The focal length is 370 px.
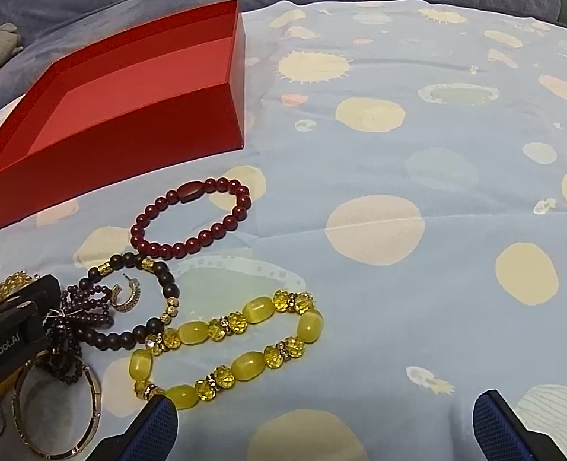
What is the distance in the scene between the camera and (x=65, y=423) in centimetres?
13.7

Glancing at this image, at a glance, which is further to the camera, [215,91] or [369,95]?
[369,95]

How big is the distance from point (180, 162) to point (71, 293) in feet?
0.355

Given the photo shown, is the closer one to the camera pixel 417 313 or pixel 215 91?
pixel 417 313

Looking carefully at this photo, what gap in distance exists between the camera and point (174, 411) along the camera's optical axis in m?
0.108

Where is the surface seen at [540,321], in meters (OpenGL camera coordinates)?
(0.115, -0.037, -0.133)

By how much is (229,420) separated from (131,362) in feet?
0.173

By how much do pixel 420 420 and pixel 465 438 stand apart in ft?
0.065

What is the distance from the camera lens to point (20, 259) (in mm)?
214

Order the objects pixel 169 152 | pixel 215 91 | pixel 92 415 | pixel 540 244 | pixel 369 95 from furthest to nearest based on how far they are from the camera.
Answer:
pixel 369 95
pixel 169 152
pixel 215 91
pixel 540 244
pixel 92 415

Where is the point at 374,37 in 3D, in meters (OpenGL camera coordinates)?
(0.087, 0.206, -0.339)

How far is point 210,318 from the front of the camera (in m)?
0.161

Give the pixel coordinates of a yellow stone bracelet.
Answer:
(229, 352)

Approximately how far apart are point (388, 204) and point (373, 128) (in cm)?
7.1

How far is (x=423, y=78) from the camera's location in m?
0.272

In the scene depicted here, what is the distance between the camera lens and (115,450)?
75 mm

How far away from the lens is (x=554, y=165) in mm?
194

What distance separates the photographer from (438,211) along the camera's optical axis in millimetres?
180
